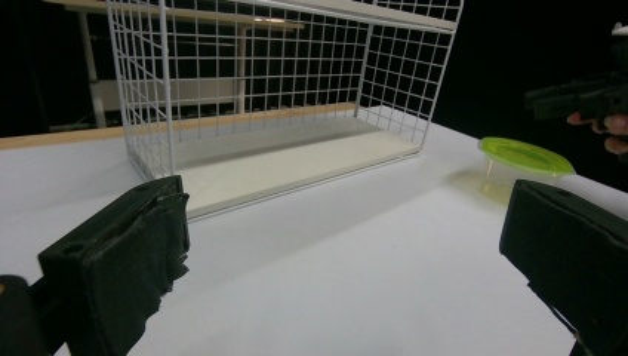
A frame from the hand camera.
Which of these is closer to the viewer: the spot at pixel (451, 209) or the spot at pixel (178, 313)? The spot at pixel (178, 313).
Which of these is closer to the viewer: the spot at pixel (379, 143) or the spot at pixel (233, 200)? The spot at pixel (233, 200).
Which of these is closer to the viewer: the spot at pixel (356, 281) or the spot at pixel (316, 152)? The spot at pixel (356, 281).
